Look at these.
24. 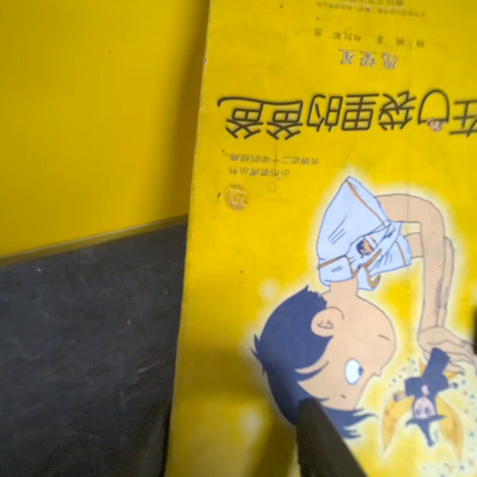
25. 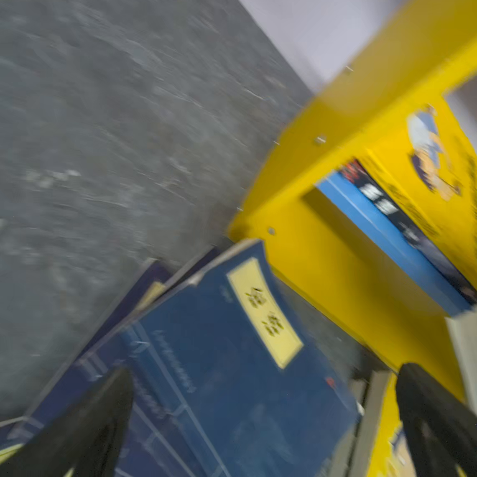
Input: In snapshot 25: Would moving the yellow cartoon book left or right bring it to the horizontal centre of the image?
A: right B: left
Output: B: left
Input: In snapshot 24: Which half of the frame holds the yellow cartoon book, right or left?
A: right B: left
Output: A: right
